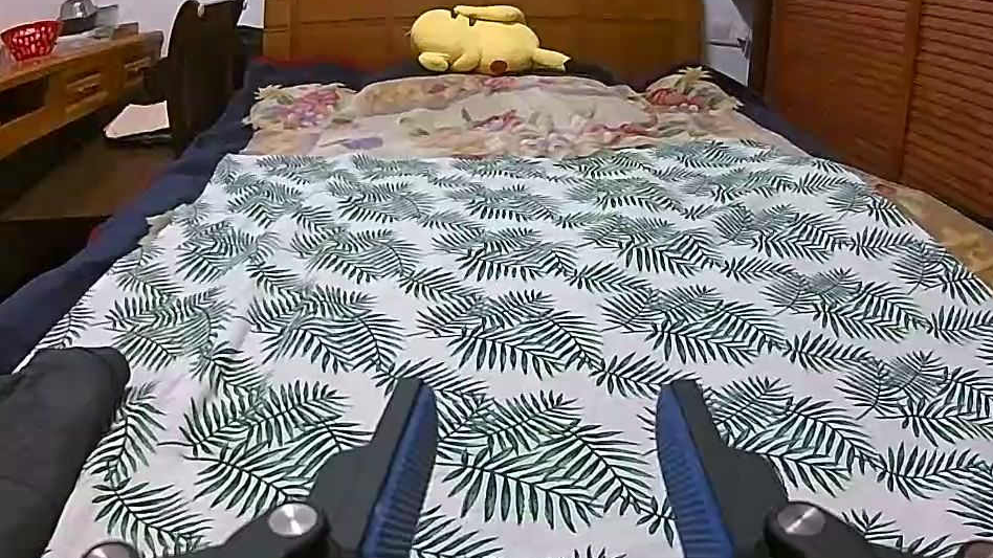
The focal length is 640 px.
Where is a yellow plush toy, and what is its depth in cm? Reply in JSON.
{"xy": [468, 38], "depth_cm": 181.2}
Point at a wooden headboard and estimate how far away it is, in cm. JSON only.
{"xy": [608, 0], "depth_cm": 203.4}
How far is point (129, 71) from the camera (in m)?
1.690
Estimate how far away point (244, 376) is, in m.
0.555
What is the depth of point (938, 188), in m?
1.127
